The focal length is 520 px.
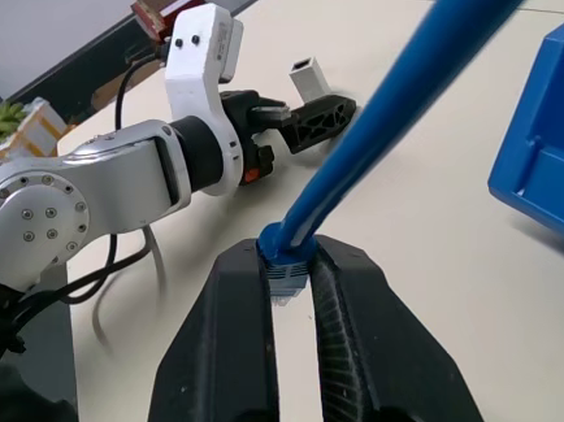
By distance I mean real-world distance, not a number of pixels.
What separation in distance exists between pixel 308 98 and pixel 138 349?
21.9 cm

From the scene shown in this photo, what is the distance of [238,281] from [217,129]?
0.794ft

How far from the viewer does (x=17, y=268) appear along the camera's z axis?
25.3 cm

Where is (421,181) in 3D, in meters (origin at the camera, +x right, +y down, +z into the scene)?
(0.075, -0.016, 0.284)

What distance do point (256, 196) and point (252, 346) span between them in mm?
283

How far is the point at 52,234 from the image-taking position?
10.16 inches

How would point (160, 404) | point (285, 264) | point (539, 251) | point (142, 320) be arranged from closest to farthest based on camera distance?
point (160, 404) < point (285, 264) < point (539, 251) < point (142, 320)

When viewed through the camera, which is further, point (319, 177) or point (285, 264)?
point (285, 264)

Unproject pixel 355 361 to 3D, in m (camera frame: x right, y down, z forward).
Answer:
(0.009, 0.019, 0.065)

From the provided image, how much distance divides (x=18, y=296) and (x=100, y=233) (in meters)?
0.06

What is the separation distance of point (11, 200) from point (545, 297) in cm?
23.8

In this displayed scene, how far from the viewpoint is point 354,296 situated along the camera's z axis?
0.07 meters

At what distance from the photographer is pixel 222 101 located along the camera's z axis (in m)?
0.32

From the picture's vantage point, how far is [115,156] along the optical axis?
10.51 inches

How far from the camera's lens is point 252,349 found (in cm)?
6.5

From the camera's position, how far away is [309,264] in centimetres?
9.6

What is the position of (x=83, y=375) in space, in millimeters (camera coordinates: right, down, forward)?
(-116, 97, 290)

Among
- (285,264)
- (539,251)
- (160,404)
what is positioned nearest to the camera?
(160,404)

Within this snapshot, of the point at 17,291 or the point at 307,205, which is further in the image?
the point at 17,291

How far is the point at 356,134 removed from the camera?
64 mm

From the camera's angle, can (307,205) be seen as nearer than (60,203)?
Yes

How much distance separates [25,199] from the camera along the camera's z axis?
9.52 inches

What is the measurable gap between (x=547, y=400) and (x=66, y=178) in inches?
9.05
